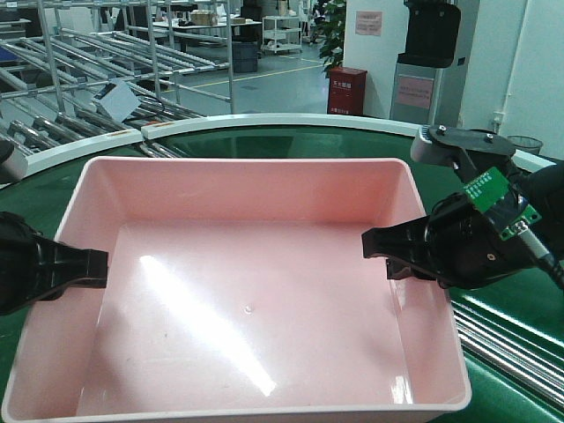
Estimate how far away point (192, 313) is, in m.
0.438
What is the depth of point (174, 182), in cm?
45.2
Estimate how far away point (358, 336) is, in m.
0.428
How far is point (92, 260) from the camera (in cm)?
30.4
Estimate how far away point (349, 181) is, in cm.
46.1
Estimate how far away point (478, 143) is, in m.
0.349
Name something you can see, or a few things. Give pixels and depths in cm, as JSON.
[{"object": "pink plastic bin", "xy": [236, 287], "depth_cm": 45.7}, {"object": "green circuit board", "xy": [489, 193], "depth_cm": 28.0}, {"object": "grey water dispenser", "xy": [428, 85], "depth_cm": 327.5}, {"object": "white electrical box", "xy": [115, 98], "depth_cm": 196.7}, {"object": "metal roller rack", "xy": [64, 85], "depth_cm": 218.6}]
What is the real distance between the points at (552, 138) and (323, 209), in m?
3.288
